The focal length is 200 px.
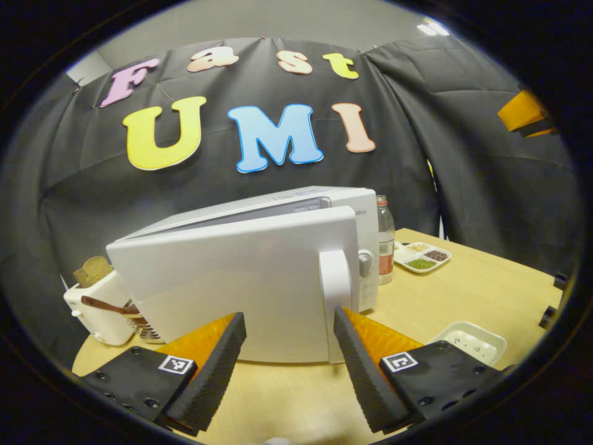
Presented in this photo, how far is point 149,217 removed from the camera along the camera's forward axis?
549mm

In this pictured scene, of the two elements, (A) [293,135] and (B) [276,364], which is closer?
(B) [276,364]

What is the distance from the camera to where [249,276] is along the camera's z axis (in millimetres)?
173

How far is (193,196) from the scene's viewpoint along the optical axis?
2.058 feet

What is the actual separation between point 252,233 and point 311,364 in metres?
0.275

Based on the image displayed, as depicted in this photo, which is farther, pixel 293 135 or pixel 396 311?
pixel 293 135

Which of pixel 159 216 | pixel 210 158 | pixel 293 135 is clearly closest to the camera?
pixel 159 216

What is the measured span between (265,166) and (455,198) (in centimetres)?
92.1

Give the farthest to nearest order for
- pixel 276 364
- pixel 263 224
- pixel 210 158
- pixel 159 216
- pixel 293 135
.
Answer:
pixel 293 135
pixel 210 158
pixel 159 216
pixel 276 364
pixel 263 224

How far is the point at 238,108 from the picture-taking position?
0.658 meters

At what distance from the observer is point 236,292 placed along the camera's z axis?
179 mm

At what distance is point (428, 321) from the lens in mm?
281

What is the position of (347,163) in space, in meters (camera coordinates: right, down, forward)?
(0.235, -0.306, 0.845)

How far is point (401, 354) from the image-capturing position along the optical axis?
0.213ft

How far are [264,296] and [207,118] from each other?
76.9 centimetres

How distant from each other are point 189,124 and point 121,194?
1.303ft

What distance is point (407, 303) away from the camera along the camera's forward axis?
0.356 m

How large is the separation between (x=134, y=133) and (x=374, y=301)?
3.211 ft

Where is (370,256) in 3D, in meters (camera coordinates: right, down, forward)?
(0.126, 0.064, 0.313)

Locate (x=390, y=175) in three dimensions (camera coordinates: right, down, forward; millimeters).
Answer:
(479, -268, 895)

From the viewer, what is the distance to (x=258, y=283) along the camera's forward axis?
17.6 cm

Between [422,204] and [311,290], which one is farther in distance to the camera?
[422,204]

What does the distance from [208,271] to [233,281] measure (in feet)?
0.088
